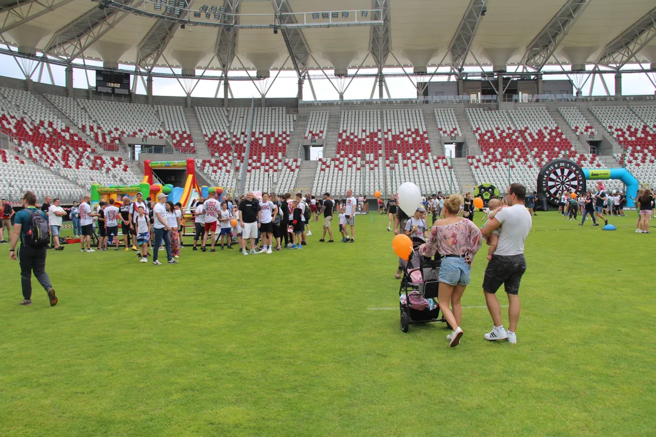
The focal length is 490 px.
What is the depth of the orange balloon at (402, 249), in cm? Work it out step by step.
Endpoints: (404, 234), (404, 260)
Actual size ≈ 30.2 cm
Size in the image = 260 − 234 = 26 px
Distance from the camera = focal length × actual size / size in the image = 490 × 30.2 / 26 = 569.2 cm
